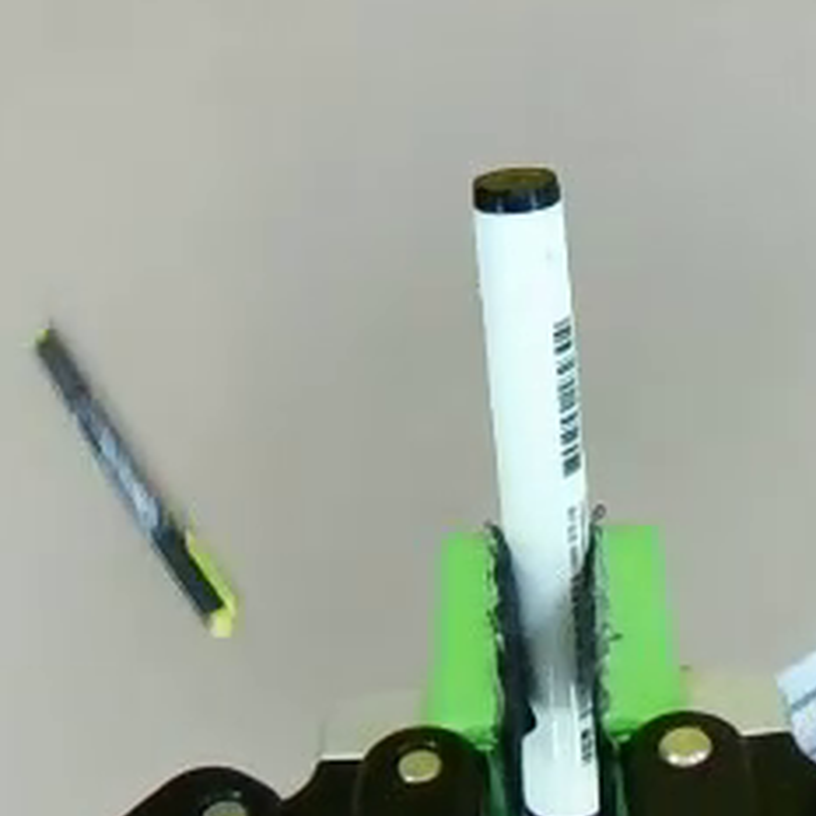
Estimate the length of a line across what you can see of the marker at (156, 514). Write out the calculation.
Physical size ≈ 13.5 cm
Opposite edges: (38, 337), (232, 628)
Apparent size = √((232 − 38)² + (628 − 337)²) = 350 px
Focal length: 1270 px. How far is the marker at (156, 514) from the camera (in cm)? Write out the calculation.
Depth = focal length × physical size / apparent size = 1270 × 13.5 / 350 = 49.0 cm
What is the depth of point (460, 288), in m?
0.46
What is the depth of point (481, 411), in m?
0.46
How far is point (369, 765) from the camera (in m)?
0.11
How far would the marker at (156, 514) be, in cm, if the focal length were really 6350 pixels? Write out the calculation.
Depth = focal length × physical size / apparent size = 6350 × 13.5 / 350 = 244.9 cm
